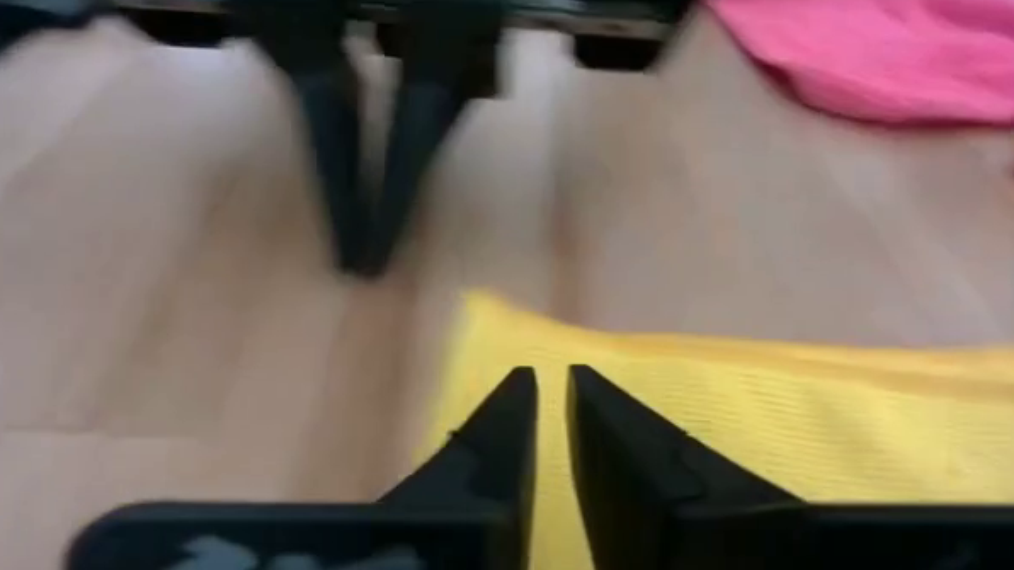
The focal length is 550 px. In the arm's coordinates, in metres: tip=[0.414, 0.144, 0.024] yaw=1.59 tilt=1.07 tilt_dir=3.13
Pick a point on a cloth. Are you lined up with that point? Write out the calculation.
Cloth: at (865, 426)
Where the gripper would land if lowered vertically: (531, 458)
Offset right in the picture ≈ 0.090 m
Offset up in the picture ≈ 0.011 m
Picture right, in the arm's axes = (cos(yaw), sin(yaw)) = (cos(1.59), sin(1.59)) = (-0.019, 1.000)
Picture up, in the arm's axes = (-sin(yaw), cos(yaw)) = (-1.000, -0.019)
Move = offset right × picture right + offset up × picture up = 0.090 × (-0.019, 1.000) + 0.011 × (-1.000, -0.019) = (-0.013, 0.090) m
New position = tip + move = (0.414, 0.144) + (-0.013, 0.090) = (0.401, 0.234) m
Length of the move = √((-0.013)² + 0.090²) = 0.091 m
Lined up (within 0.02 m)? 0.091 ≥ 0.02, so no
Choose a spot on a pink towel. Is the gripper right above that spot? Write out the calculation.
Pink towel: at (899, 53)
Where the gripper would land if lowered vertically: (531, 458)
Offset right in the picture ≈ 0.201 m
Offset up in the picture ≈ 0.224 m
Picture right, in the arm's axes = (cos(yaw), sin(yaw)) = (cos(1.59), sin(1.59)) = (-0.019, 1.000)
Picture up, in the arm's axes = (-sin(yaw), cos(yaw)) = (-1.000, -0.019)
Move = offset right × picture right + offset up × picture up = 0.201 × (-0.019, 1.000) + 0.224 × (-1.000, -0.019) = (-0.228, 0.197) m
New position = tip + move = (0.414, 0.144) + (-0.228, 0.197) = (0.186, 0.341) m
Length of the move = √((-0.228)² + 0.197²) = 0.301 m
Lined up (within 0.02 m)? 0.301 ≥ 0.02, so no
